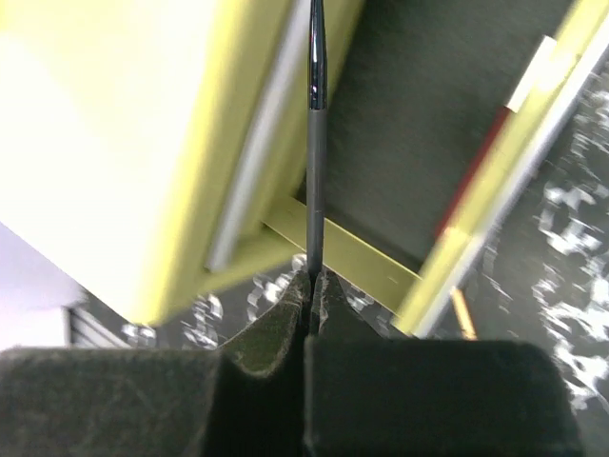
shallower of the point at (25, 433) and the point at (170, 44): the point at (25, 433)
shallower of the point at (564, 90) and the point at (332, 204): the point at (564, 90)
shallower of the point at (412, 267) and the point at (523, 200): the point at (523, 200)
